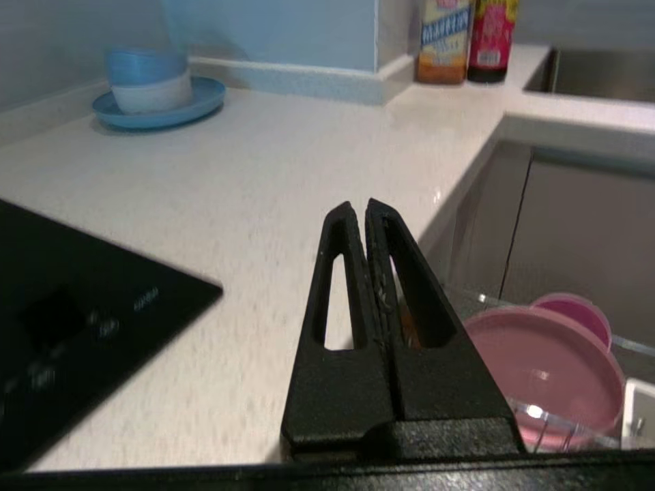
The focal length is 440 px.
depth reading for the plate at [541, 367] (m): 0.519
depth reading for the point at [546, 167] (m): 0.632
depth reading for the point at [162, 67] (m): 0.641
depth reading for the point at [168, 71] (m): 0.648
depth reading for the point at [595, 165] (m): 0.596
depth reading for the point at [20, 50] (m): 0.652
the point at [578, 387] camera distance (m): 0.497
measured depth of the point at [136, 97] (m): 0.643
